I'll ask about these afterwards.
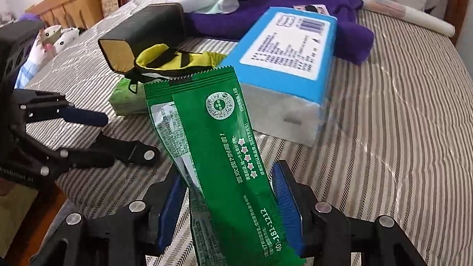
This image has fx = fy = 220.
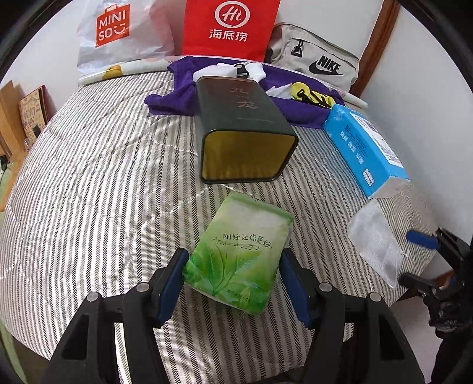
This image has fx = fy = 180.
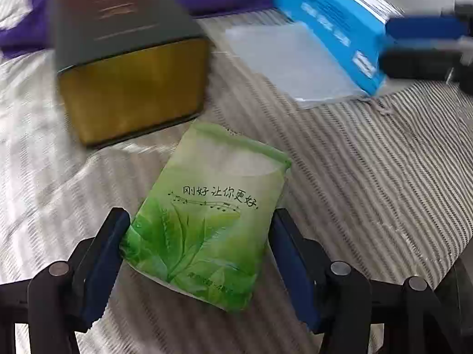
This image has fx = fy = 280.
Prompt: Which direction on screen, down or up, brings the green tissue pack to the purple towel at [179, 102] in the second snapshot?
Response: up

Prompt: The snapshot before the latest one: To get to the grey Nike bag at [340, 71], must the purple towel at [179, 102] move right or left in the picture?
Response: right

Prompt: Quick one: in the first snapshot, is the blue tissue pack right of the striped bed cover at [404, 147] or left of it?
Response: left

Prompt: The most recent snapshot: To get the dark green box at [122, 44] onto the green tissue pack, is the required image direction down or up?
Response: down

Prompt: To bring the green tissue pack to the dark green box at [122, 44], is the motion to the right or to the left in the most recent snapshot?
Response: left

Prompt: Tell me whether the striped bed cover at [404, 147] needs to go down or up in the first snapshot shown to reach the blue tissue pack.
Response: up

